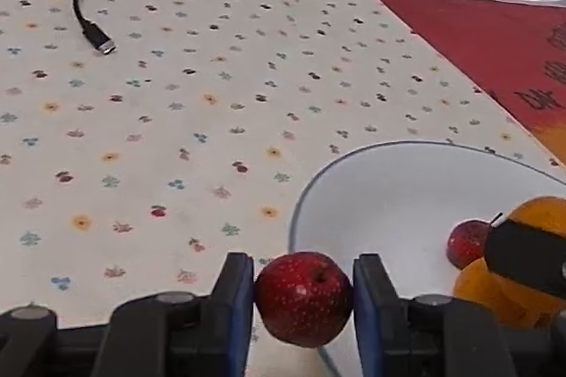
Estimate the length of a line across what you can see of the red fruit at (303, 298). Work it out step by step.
True size ~ 2.1 cm
Edge pixels: (303, 252), (303, 346)
Size in the image = 346 - 252 = 94 px
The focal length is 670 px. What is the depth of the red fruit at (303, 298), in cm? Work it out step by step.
Distance from the camera = focal length * true size / size in the image = 670 * 2.1 / 94 = 15.0 cm
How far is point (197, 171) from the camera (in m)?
0.317
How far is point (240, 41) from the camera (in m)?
0.439
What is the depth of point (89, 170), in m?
0.292
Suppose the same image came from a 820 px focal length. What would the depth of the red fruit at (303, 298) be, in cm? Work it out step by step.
Distance from the camera = focal length * true size / size in the image = 820 * 2.1 / 94 = 18.3 cm
